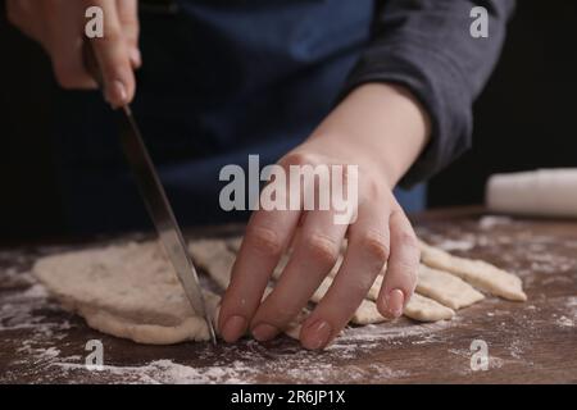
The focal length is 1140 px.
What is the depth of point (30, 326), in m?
0.737
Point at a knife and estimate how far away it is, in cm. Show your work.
Location: (155, 200)
Edges: (86, 41), (214, 344)
Size in the image = sqrt((214 - 86)^2 + (344 - 41)^2) = 329 px
Real size: about 22.0 cm
Depth = focal length * real size / size in the image = 1140 * 22.0 / 329 = 76.2 cm
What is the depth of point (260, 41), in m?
0.986
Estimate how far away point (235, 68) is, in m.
0.998
